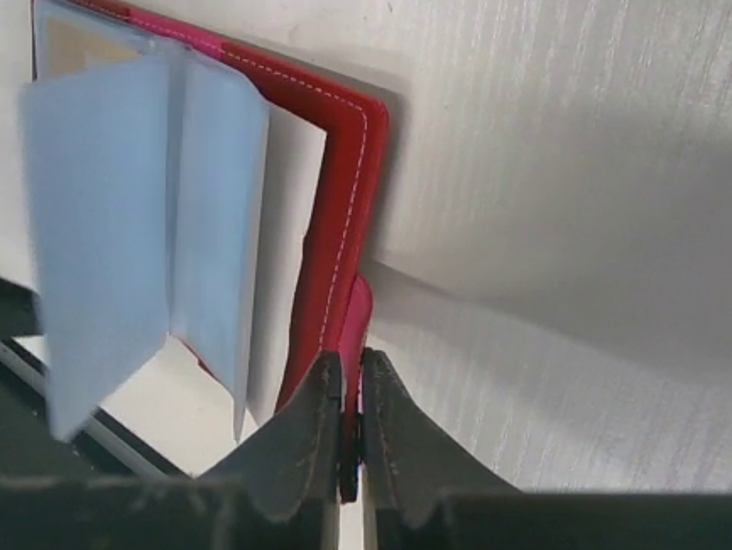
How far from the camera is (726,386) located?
0.123 meters

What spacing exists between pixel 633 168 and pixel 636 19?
0.085 ft

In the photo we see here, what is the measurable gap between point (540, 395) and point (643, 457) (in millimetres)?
25

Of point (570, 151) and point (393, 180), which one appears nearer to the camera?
point (570, 151)

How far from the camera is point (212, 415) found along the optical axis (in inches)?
9.28

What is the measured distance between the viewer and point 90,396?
0.180m

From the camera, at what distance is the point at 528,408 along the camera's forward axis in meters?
0.151

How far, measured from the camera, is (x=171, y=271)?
195 mm

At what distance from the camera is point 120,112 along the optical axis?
0.156m

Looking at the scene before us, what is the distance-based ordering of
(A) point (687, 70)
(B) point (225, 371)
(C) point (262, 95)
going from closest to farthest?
(A) point (687, 70) → (C) point (262, 95) → (B) point (225, 371)

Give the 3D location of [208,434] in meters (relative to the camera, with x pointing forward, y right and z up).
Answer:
(0.241, -0.058, -0.059)

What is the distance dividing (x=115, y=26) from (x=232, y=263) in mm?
81

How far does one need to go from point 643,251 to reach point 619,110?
27mm

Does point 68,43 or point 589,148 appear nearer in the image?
point 589,148

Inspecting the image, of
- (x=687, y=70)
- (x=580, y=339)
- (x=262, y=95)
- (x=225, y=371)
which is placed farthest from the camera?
(x=225, y=371)

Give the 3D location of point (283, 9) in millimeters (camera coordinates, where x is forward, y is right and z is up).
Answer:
(162, -20, 65)

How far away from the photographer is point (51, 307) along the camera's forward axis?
6.27 inches

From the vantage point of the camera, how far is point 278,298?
0.178 meters

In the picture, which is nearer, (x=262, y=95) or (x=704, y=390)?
(x=704, y=390)

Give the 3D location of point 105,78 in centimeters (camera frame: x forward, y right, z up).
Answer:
(14.8, -5.9, 4.4)

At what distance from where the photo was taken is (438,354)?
163 millimetres

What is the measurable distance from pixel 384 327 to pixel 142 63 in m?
0.088

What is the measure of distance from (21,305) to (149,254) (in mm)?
35
